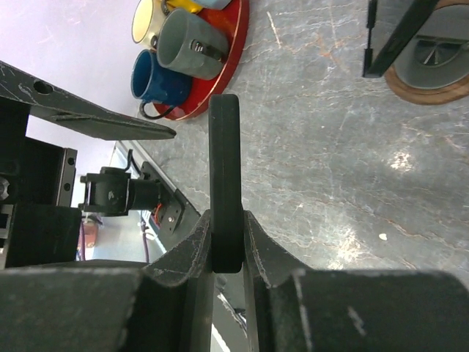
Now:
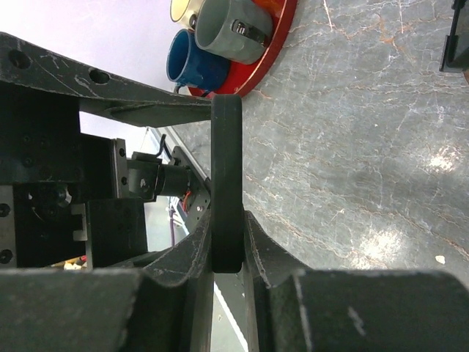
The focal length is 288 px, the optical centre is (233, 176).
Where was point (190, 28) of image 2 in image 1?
[151, 48]
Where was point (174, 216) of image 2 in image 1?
[147, 230]
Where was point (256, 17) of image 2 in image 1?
[213, 37]
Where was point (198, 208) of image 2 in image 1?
[170, 219]
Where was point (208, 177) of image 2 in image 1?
[178, 188]
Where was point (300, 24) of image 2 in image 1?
[252, 42]
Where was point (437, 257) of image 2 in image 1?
[380, 235]
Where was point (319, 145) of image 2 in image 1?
[277, 148]
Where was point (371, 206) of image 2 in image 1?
[324, 198]
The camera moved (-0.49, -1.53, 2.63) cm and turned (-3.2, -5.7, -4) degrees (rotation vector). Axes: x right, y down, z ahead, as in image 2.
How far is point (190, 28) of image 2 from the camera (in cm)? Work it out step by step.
In image 1: (151, 48)
Lens distortion: small
With the camera's turn undone = (151, 48) rotated by (3.2, 5.7, 4) degrees = (189, 27)
Shift in x = 189 − 190 = -1 px, too small to triangulate
Depth by eye ≈ 49.9 cm
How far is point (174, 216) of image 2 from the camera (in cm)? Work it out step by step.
In image 1: (147, 230)
Lens distortion: small
With the camera's turn undone = (147, 230) rotated by (3.2, 5.7, 4) degrees = (175, 207)
Shift in y = 207 − 216 = -9 px, too small to triangulate
Depth by eye ≈ 62.3 cm
